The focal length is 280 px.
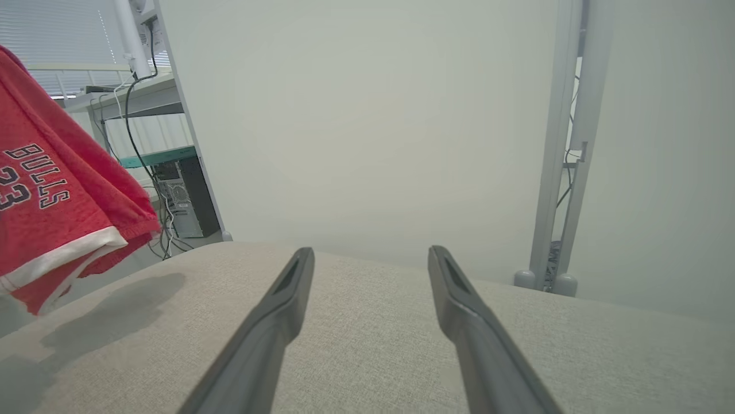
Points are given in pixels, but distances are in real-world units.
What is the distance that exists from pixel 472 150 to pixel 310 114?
39.6 cm

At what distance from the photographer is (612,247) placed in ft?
1.662

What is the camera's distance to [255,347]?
2.61 inches

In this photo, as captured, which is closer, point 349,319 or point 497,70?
point 349,319

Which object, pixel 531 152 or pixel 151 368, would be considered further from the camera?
pixel 531 152

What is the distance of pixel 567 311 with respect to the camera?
29.3 centimetres

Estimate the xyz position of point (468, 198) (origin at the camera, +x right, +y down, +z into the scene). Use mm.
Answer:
(216, -14, 601)

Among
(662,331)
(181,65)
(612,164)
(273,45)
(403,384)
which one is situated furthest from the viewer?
(181,65)

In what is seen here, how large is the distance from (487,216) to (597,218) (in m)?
0.189

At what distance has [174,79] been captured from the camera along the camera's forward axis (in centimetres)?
87.8

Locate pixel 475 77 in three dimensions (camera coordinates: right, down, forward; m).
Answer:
(0.200, -0.237, 0.522)

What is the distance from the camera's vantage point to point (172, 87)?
91.0 cm

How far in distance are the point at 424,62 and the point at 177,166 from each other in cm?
116.5

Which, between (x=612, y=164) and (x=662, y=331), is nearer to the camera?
(x=662, y=331)

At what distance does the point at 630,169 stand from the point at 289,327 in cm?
60.3

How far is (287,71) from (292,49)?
52 mm

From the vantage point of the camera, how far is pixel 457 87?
0.542 meters

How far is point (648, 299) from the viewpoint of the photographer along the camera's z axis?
0.501 meters

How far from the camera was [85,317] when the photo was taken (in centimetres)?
36.2

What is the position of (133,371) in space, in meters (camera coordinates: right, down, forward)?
(-0.220, 0.157, 0.257)

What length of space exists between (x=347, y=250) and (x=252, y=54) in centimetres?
57.2

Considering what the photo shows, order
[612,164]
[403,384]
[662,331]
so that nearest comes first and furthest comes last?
[403,384], [662,331], [612,164]

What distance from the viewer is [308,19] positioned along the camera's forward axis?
62.5 cm
